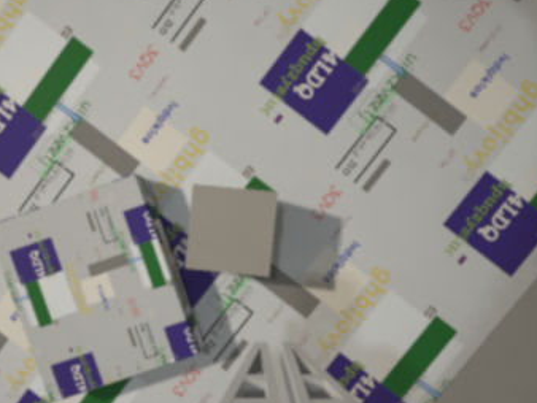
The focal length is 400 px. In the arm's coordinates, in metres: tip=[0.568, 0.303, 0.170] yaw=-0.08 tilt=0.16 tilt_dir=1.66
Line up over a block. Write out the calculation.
Block: pixel (231, 230)
Going straight down, the gripper lands at: (255, 284)
Error right in the image ≈ -0.018 m
Error up in the image ≈ 0.042 m
Image right, in the arm's axes = (cos(yaw), sin(yaw)) = (cos(-0.08), sin(-0.08)) = (0.997, -0.080)
Image up, in the arm's axes = (-sin(yaw), cos(yaw)) = (0.080, 0.997)
Move = error right · image right + error up · image up = -0.018 · (0.997, -0.080) + 0.042 · (0.080, 0.997) = (-0.015, 0.043) m
Target = tip + move = (0.568, 0.303) + (-0.015, 0.043) = (0.553, 0.346) m
Distance to move = √((-0.015)² + 0.043²) = 0.046 m
Lined up before the move (within 0.02 m)? 0.046 ≥ 0.02, so no
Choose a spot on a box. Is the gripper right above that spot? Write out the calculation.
Box: pixel (96, 287)
Going straight down, the gripper lands at: (255, 284)
Error right in the image ≈ -0.112 m
Error up in the image ≈ 0.001 m
Image right, in the arm's axes = (cos(yaw), sin(yaw)) = (cos(-0.08), sin(-0.08)) = (0.997, -0.080)
Image up, in the arm's axes = (-sin(yaw), cos(yaw)) = (0.080, 0.997)
Move = error right · image right + error up · image up = -0.112 · (0.997, -0.080) + 0.001 · (0.080, 0.997) = (-0.112, 0.010) m
Target = tip + move = (0.568, 0.303) + (-0.112, 0.010) = (0.456, 0.313) m
Distance to move = √((-0.112)² + 0.010²) = 0.112 m
Lined up (within 0.02 m)? 0.112 ≥ 0.02, so no
